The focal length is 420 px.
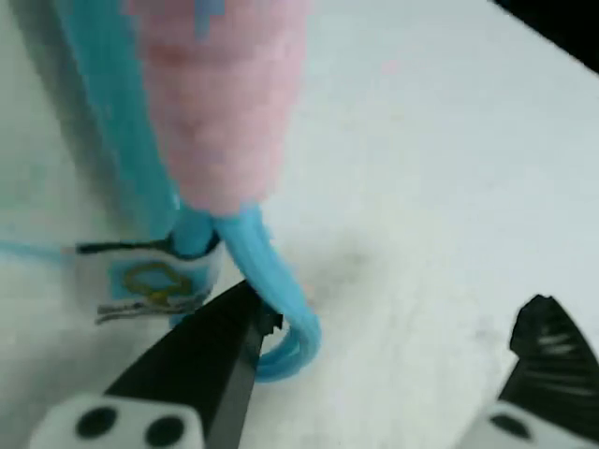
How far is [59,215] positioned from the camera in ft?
0.53

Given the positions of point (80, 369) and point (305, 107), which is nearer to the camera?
point (80, 369)

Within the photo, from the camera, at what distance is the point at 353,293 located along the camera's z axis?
17.8cm

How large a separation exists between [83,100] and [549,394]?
0.20 metres

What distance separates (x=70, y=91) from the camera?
7.28 inches

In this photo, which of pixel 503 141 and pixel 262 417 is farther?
pixel 503 141

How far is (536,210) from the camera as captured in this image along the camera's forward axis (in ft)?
0.74

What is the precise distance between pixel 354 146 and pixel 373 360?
0.10 m

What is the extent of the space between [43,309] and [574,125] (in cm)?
30.4

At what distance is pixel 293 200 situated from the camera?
0.19m

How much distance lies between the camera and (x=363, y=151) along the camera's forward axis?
0.21 meters

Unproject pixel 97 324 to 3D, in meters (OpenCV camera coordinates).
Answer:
(-0.074, 0.035, 0.149)

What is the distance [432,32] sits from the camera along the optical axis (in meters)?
0.28

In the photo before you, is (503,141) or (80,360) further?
(503,141)

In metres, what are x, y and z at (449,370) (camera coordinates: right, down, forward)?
(0.058, 0.060, 0.174)

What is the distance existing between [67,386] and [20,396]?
14 mm

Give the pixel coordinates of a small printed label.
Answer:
[151,285]

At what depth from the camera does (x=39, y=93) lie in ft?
0.60
